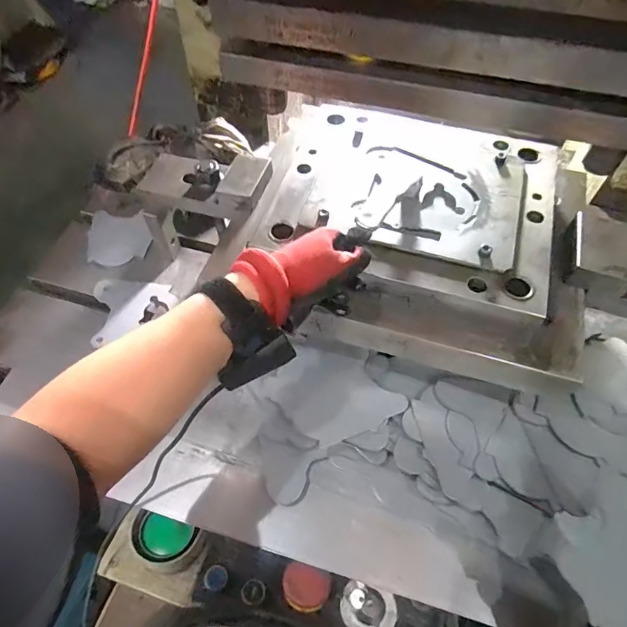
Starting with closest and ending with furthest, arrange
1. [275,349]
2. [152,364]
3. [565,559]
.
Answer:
[152,364] → [275,349] → [565,559]

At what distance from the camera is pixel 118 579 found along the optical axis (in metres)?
0.539

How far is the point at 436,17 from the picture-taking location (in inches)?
11.10

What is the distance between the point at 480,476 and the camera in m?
0.508

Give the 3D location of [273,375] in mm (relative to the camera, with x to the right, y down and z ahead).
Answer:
(-53, 84, 592)

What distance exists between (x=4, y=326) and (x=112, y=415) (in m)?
0.520

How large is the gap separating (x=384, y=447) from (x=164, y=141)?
0.674 meters

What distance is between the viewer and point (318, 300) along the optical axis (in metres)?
0.399

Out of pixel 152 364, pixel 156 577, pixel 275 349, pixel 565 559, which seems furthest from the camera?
pixel 156 577

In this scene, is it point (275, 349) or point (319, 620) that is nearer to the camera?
point (275, 349)

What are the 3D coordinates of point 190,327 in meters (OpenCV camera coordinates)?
(-0.091, 0.010, 0.325)

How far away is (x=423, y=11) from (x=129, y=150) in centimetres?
68.7

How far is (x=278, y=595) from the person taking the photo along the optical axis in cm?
52.6

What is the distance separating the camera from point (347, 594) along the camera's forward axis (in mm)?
537

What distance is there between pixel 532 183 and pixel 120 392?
527 mm

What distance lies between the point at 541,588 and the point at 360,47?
550 mm

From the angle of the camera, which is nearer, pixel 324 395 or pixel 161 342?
pixel 161 342

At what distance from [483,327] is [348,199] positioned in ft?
0.702

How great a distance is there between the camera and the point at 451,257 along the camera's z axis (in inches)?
19.39

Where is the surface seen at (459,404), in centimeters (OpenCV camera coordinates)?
(17.8, 11.3, 54.8)

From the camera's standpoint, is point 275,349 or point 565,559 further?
point 565,559

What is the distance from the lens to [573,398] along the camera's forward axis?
1.896ft

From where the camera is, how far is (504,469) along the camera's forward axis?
1.671 feet
